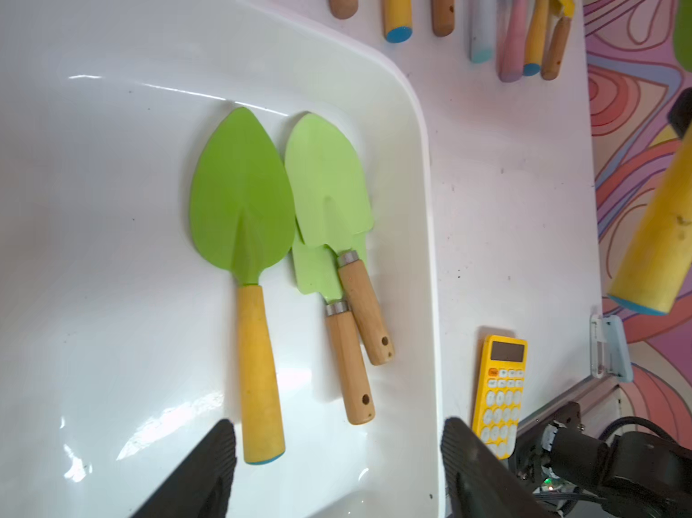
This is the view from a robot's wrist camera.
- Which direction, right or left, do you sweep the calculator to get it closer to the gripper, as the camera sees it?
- left
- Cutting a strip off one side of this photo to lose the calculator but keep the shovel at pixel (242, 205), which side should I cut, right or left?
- right
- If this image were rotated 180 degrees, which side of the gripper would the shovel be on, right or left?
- right
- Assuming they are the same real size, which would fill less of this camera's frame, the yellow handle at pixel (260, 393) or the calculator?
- the calculator
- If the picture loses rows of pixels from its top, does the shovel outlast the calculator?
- no
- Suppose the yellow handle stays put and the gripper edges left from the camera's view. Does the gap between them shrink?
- yes
